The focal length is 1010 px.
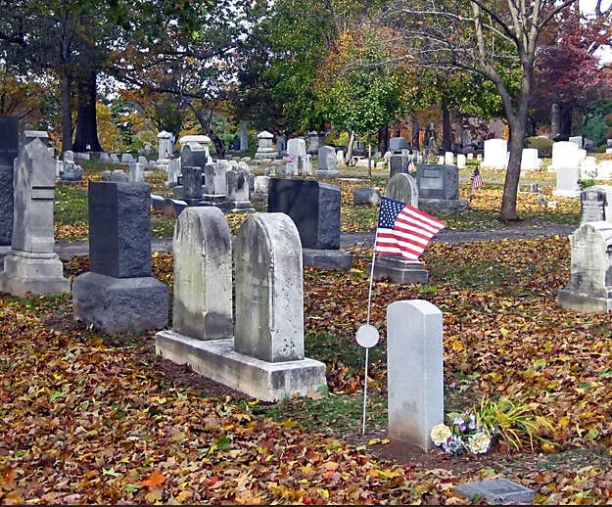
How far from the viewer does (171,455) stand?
7135mm

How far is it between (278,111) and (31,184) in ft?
141

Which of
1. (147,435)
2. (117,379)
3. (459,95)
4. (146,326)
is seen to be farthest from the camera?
(459,95)

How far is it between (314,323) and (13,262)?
478 cm

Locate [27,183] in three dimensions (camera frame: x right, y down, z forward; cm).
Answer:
(-376, -95, 1380)

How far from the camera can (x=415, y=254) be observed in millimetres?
9867

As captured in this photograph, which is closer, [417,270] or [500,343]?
[500,343]

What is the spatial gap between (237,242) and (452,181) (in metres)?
16.4

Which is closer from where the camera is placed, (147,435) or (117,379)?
(147,435)

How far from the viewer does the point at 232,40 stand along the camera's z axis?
52733mm

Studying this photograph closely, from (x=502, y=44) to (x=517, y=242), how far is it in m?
25.0

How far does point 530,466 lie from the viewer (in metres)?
6.88

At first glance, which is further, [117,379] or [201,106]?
[201,106]

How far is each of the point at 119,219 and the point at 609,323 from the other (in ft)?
18.7

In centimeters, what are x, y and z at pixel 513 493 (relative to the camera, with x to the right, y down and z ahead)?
(125, 144, 606)

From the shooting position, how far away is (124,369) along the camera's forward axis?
9.71 m

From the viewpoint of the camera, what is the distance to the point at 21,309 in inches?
497

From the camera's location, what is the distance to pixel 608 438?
23.8 feet

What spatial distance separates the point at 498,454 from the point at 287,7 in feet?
160

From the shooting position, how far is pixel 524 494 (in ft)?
19.9

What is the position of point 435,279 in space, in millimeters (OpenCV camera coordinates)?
(1927, 388, 14991)

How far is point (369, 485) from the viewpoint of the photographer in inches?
252

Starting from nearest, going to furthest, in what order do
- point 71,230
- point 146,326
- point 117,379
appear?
point 117,379, point 146,326, point 71,230
